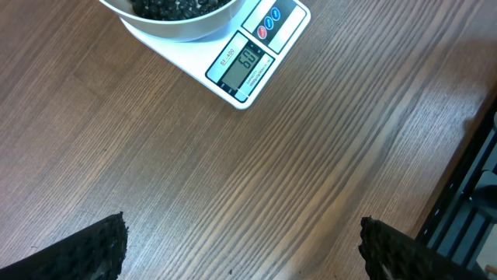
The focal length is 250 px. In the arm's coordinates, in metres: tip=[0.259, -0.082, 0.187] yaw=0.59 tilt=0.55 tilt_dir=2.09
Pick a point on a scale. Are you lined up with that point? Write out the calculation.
Scale: pixel (231, 59)
Where the gripper would land: (241, 186)
Error right in the image: about -0.012 m
Error up in the image: about 0.143 m
Image right, in the arm's axes = (cos(yaw), sin(yaw)) = (cos(0.59), sin(0.59)) = (0.831, 0.556)
Image up, in the arm's axes = (-sin(yaw), cos(yaw)) = (-0.556, 0.831)
Move = error right * image right + error up * image up = -0.012 * (0.831, 0.556) + 0.143 * (-0.556, 0.831) = (-0.089, 0.112) m
Goal = tip + move = (0.259, -0.082) + (-0.089, 0.112) = (0.170, 0.030) m
Length of the move = sqrt((-0.089)^2 + 0.112^2) = 0.143 m
Lined up (within 0.02 m)? 0.143 >= 0.02, so no
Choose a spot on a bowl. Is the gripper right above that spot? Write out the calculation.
Bowl: pixel (183, 30)
Where the gripper would land: (241, 186)
Error right in the image: about -0.053 m
Error up in the image: about 0.140 m
Image right, in the arm's axes = (cos(yaw), sin(yaw)) = (cos(0.59), sin(0.59)) = (0.831, 0.556)
Image up, in the arm's axes = (-sin(yaw), cos(yaw)) = (-0.556, 0.831)
Move = error right * image right + error up * image up = -0.053 * (0.831, 0.556) + 0.140 * (-0.556, 0.831) = (-0.122, 0.087) m
Goal = tip + move = (0.259, -0.082) + (-0.122, 0.087) = (0.137, 0.005) m
Length of the move = sqrt((-0.122)^2 + 0.087^2) = 0.150 m
Lined up (within 0.02 m)? 0.150 >= 0.02, so no
